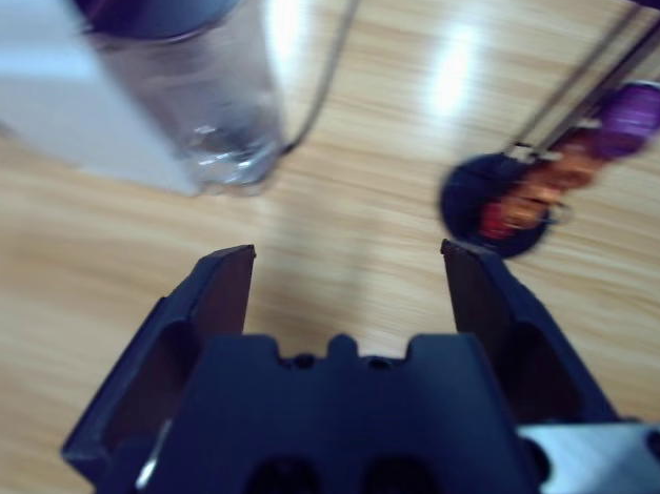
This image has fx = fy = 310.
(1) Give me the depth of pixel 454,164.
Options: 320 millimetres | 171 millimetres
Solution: 320 millimetres
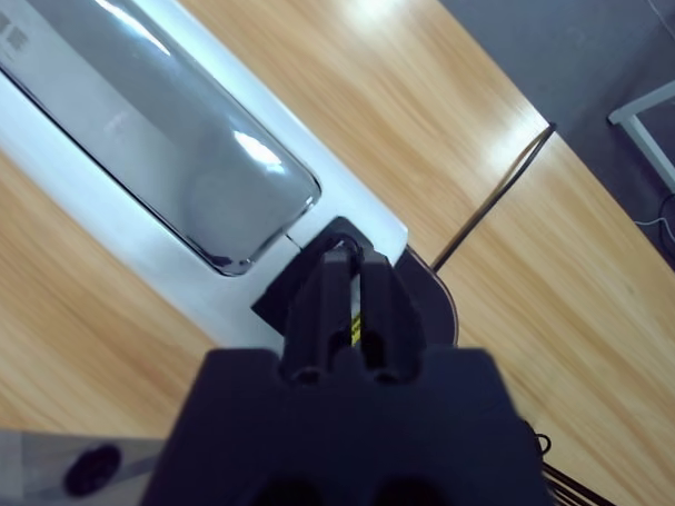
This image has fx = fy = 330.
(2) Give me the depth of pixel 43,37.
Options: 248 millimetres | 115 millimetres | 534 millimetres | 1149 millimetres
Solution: 115 millimetres
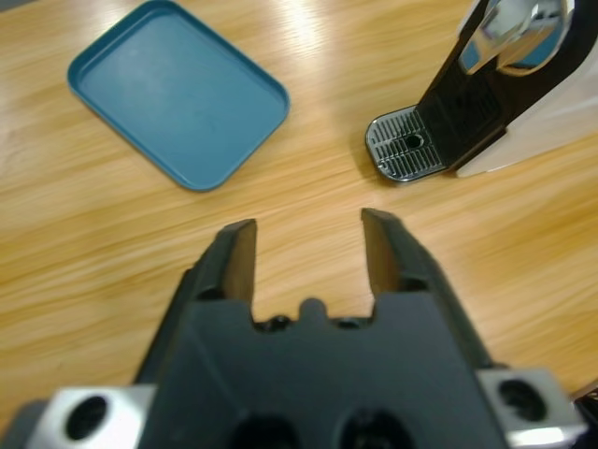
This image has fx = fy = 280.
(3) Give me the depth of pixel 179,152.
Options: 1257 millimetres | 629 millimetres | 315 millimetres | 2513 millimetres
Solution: 315 millimetres
